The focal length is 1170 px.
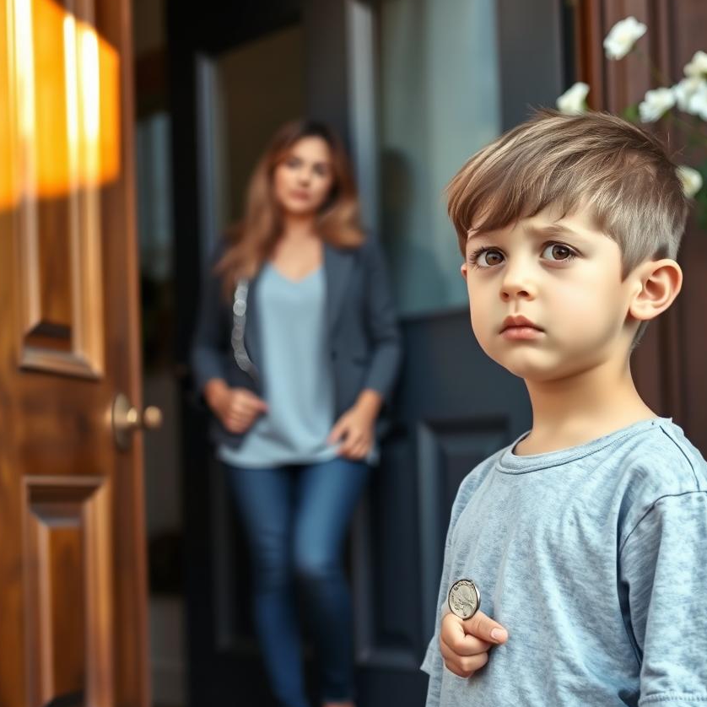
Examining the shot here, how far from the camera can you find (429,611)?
109 inches

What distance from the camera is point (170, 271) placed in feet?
13.4

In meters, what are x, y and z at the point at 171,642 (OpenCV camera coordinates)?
(-0.60, 0.96, 3.85)

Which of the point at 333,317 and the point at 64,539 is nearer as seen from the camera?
the point at 64,539

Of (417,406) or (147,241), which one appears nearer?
(417,406)

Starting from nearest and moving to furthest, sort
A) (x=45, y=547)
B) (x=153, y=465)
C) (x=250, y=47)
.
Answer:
(x=45, y=547) → (x=250, y=47) → (x=153, y=465)

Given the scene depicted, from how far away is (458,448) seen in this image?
274cm

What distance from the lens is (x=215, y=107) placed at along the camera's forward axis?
11.2 ft

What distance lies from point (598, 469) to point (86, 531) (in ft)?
4.85

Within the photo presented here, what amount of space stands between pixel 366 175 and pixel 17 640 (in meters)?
1.52

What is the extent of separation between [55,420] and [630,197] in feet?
4.59

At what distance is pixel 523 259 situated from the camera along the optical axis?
954 mm

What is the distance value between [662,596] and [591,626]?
0.08 meters

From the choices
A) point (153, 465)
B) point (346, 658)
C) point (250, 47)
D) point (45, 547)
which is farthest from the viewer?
point (153, 465)

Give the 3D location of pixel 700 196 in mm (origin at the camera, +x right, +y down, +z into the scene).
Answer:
(651, -295, 2193)

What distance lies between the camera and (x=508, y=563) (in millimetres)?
964

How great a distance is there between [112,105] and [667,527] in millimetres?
1783

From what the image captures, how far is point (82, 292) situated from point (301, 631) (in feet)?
4.12

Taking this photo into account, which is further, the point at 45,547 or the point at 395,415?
the point at 395,415

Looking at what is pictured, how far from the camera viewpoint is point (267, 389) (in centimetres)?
290

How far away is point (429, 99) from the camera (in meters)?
2.93

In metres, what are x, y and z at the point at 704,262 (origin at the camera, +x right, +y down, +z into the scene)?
(0.67, -0.17, 2.24)

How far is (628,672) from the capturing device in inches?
36.0
